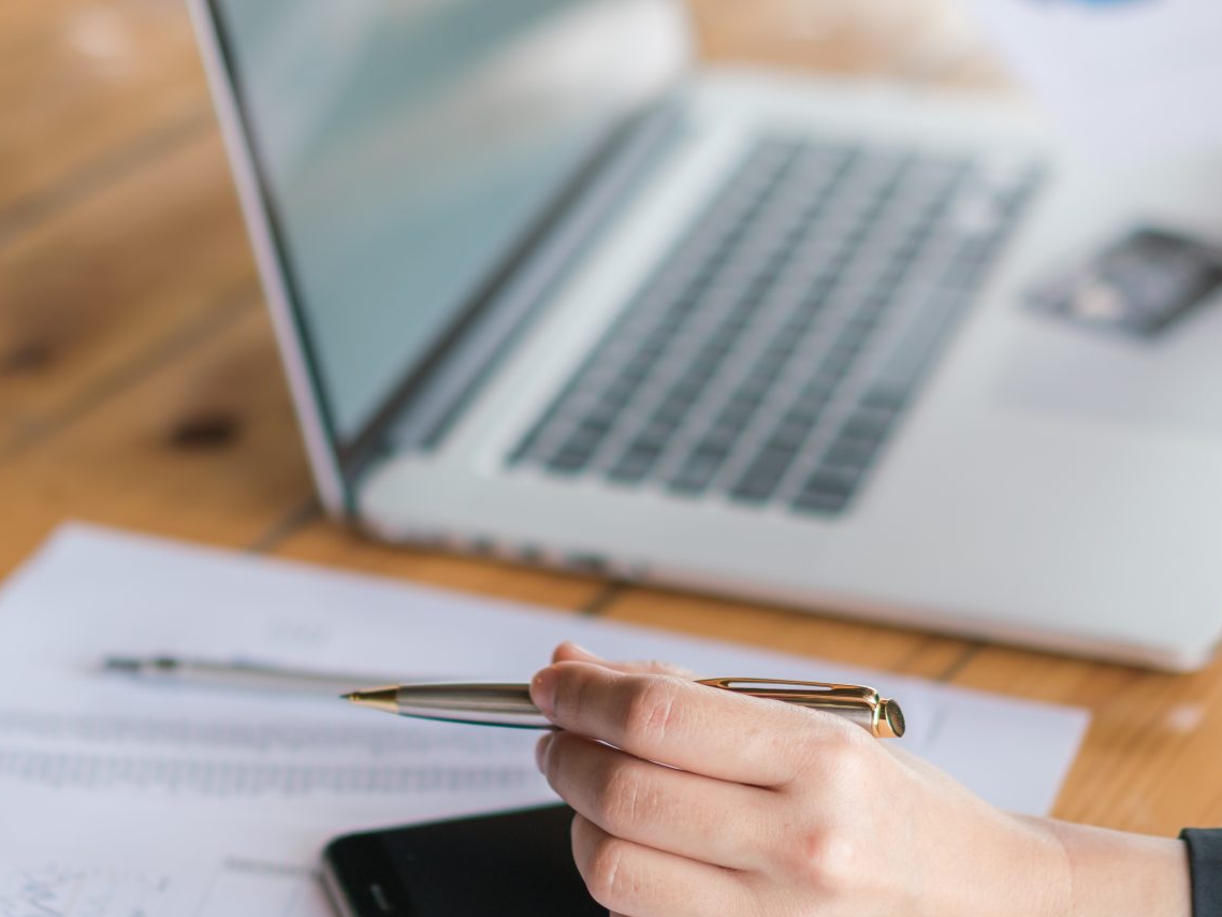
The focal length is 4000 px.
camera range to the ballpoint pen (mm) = 992
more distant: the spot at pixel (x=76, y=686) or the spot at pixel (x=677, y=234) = spot at pixel (x=677, y=234)
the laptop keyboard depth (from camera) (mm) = 1224
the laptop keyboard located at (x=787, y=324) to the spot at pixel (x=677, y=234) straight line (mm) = 68
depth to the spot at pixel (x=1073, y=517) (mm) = 1133
